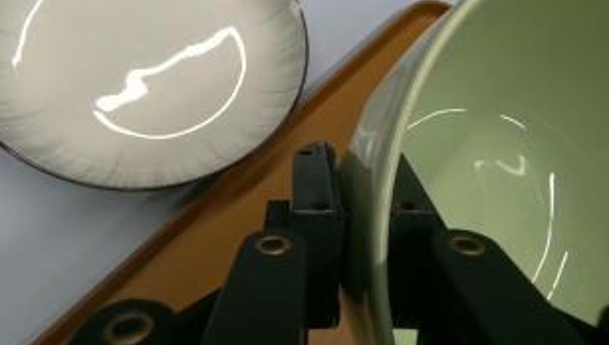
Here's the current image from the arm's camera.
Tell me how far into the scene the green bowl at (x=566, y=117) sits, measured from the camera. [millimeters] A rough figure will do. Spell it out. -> one hundred seventy-nine millimetres
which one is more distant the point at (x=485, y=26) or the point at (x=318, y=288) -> the point at (x=485, y=26)
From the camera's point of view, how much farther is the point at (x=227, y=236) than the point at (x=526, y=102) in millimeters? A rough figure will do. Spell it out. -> ninety-five millimetres
